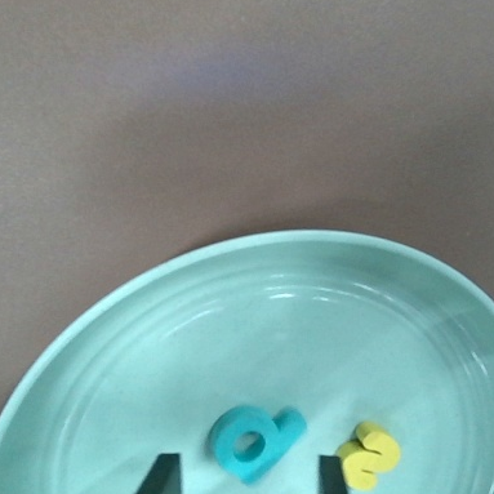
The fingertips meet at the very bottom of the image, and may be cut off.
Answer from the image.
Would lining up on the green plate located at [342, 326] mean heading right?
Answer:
Yes
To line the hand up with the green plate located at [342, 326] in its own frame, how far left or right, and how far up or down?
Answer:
Right: 32 mm / up: 49 mm
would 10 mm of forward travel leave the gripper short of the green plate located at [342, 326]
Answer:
Yes
